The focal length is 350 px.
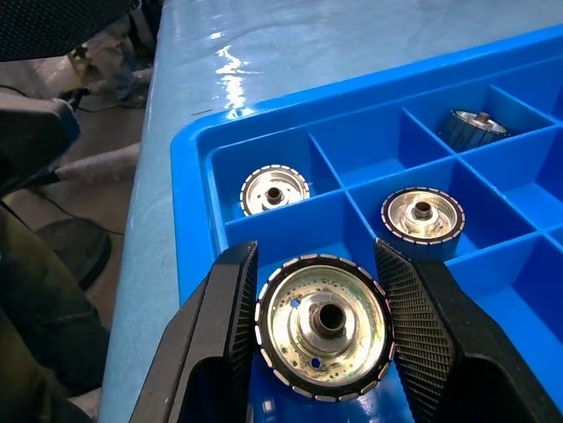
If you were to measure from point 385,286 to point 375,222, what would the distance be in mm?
69

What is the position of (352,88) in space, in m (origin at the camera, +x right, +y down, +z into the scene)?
(0.039, -0.062, 0.175)

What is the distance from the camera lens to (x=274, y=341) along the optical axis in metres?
0.09

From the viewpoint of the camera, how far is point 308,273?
0.10 metres

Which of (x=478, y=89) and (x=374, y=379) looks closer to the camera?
(x=374, y=379)

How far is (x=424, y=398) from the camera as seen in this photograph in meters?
0.07

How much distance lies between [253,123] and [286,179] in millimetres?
32

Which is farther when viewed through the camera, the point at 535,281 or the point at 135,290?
the point at 135,290

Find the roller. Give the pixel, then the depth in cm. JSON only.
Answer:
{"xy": [324, 326], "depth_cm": 9.0}

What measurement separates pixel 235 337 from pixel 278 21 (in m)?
0.45

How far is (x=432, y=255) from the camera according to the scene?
148mm

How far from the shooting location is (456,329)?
0.07 metres

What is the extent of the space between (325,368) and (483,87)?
0.595 ft

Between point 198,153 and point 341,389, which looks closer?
point 341,389

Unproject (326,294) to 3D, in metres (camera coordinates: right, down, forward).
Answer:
(0.014, 0.023, 0.098)

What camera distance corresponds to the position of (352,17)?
41.6 centimetres

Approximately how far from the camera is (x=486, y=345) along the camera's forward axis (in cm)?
6.3

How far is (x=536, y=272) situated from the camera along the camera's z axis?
0.444ft
